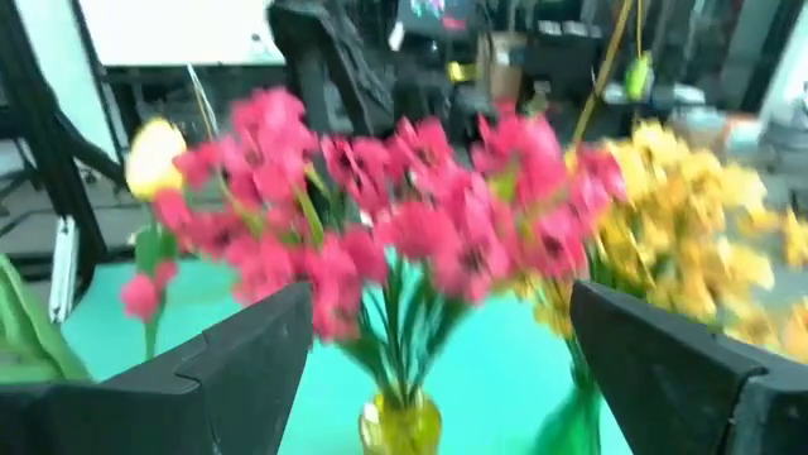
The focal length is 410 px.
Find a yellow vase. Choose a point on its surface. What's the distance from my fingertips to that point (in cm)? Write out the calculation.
Where the fingertips would meet: at (451, 296), depth: about 10.9 cm
Yellow vase: at (399, 431), depth: about 33.2 cm
Ahead = object depth - fingertip depth = 33.2 - 10.9 = 22.3 cm
Right of the fingertips: about -2.0 cm
Down from the fingertips: about 14.8 cm
Straight-line distance = sqrt(ahead^2 + right^2 + down^2) = sqrt(22.3^2 + (-2.0)^2 + 14.8^2) = 26.8 cm
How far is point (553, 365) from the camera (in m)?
0.514
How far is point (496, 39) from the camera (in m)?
2.233
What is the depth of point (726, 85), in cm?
380.0
